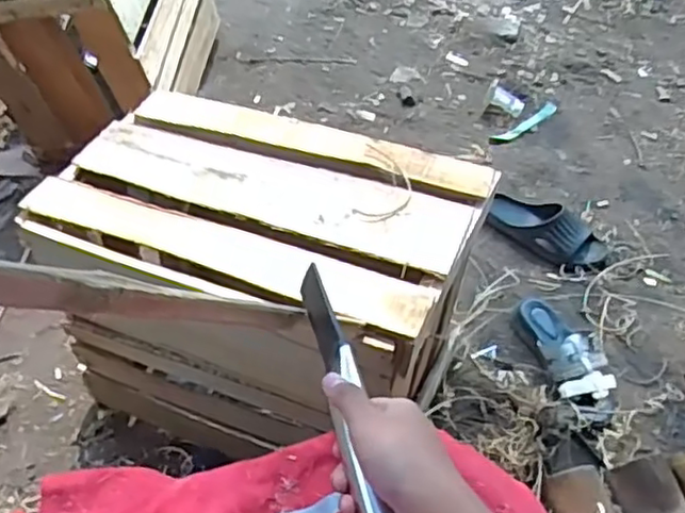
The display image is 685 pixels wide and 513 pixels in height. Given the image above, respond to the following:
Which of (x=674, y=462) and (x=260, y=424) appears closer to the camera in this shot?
(x=674, y=462)

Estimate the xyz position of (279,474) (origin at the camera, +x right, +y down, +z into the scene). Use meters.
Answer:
(-0.046, 0.158, 0.509)

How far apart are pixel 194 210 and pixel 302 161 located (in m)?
0.153

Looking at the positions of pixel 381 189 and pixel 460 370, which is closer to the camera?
pixel 381 189

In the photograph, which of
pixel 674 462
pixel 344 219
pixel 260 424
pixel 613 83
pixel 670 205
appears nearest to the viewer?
pixel 674 462

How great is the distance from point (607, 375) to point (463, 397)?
23.4 cm

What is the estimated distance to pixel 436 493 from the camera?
1.315 feet

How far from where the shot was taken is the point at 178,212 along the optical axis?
847mm

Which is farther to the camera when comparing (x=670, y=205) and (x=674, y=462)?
(x=670, y=205)

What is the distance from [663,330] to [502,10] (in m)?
0.991

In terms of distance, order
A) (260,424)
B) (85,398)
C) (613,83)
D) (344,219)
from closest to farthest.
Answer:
(344,219)
(260,424)
(85,398)
(613,83)

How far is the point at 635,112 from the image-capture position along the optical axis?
1.613 metres

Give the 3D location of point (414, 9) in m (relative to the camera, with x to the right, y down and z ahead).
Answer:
(0.191, -0.655, 1.857)

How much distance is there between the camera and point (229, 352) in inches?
35.17

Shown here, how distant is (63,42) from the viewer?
134.2 cm

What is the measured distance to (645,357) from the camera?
47.99 inches

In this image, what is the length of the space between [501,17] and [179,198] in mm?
1264

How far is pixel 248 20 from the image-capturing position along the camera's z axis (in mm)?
1796

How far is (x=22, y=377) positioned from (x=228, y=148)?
0.587 m

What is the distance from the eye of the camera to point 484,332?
4.004 ft

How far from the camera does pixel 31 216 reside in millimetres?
831

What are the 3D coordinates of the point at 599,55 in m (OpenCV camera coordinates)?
(0.637, -0.498, 1.751)

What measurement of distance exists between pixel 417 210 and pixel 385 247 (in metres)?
0.069
